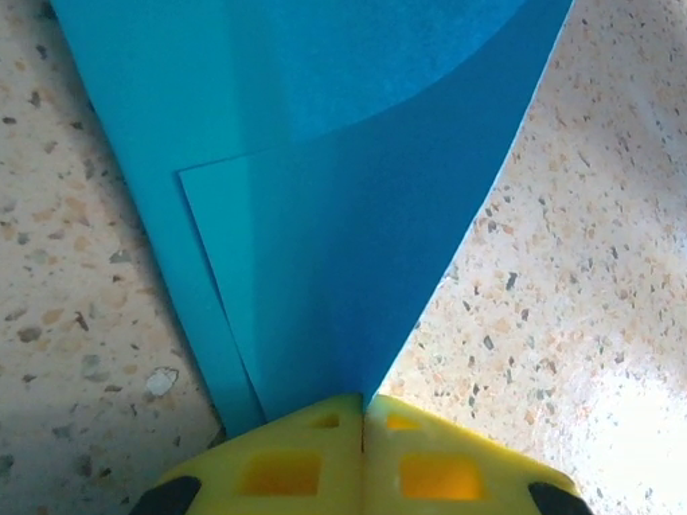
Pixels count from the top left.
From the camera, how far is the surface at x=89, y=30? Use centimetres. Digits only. 8.3
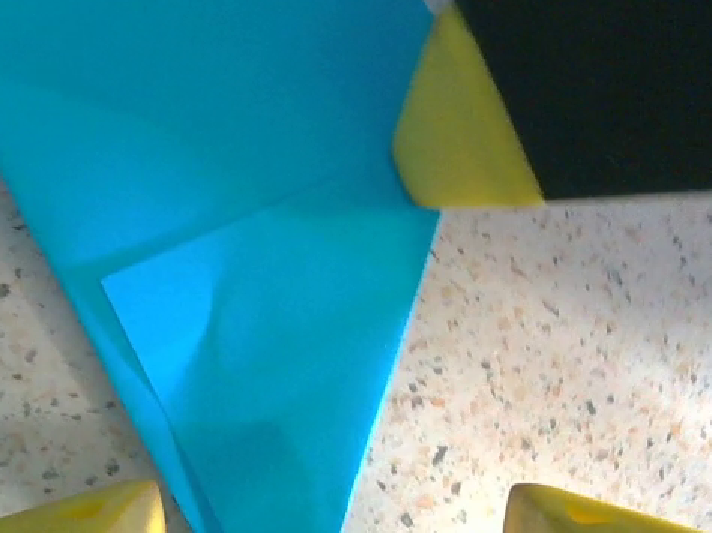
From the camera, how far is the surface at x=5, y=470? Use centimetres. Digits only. 11.6
